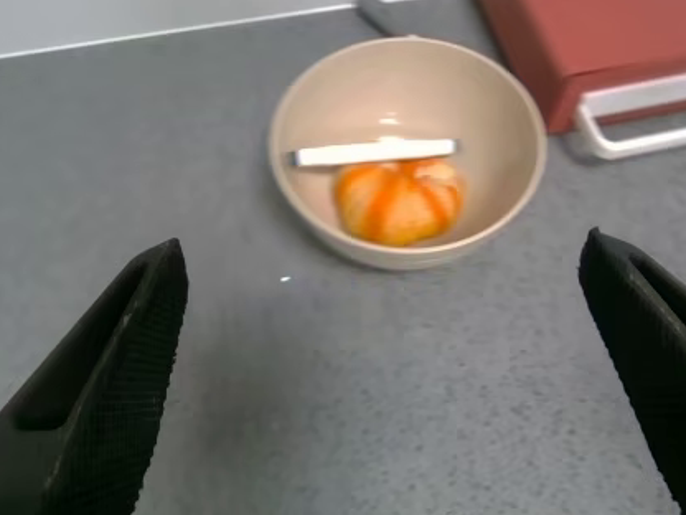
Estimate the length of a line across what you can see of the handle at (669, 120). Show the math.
Real span ≈ 6.2 cm
Opposite edges: (661, 78), (675, 146)
Span in the image = √((675 - 661)² + (146 - 78)²) = 69 px
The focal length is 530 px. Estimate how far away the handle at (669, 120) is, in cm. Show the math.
Depth = focal length × real span / span in the image = 530 × 6.2 / 69 = 47.6 cm
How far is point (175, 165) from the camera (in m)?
0.50
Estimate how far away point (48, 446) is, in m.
0.07
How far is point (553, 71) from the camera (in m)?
0.45
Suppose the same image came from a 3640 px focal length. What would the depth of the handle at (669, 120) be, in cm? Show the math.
Depth = focal length × real span / span in the image = 3640 × 6.2 / 69 = 327.1 cm
